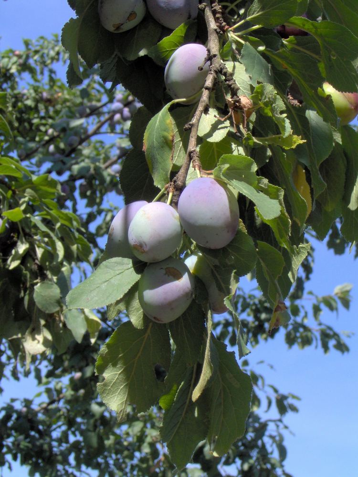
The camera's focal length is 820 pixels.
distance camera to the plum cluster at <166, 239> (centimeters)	51
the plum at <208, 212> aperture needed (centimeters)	4
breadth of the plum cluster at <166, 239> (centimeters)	8
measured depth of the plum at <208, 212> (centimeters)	50
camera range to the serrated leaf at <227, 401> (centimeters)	55
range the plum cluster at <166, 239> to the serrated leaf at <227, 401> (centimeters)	12
